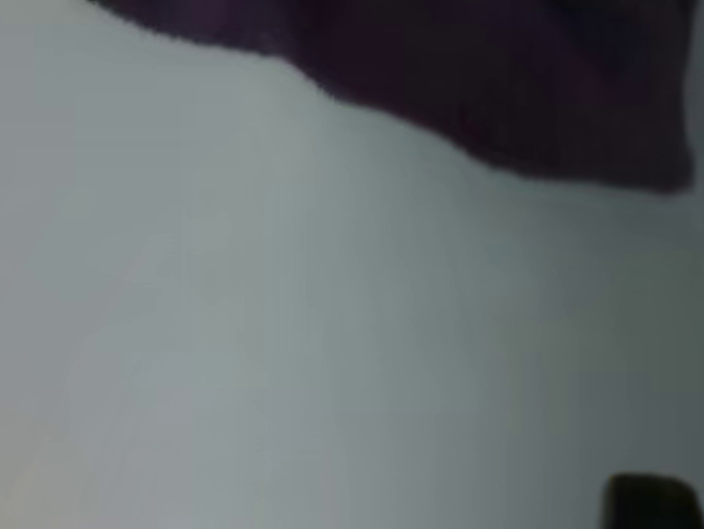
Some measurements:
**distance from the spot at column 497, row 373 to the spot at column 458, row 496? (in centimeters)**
2.6 centimeters

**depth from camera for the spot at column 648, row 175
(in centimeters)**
29.0 centimeters

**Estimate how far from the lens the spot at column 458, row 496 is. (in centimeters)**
31.6 centimeters

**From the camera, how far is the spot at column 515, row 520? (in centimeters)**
31.7 centimeters

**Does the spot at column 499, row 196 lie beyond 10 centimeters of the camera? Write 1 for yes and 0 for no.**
1

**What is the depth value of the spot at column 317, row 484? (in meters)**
0.316 meters

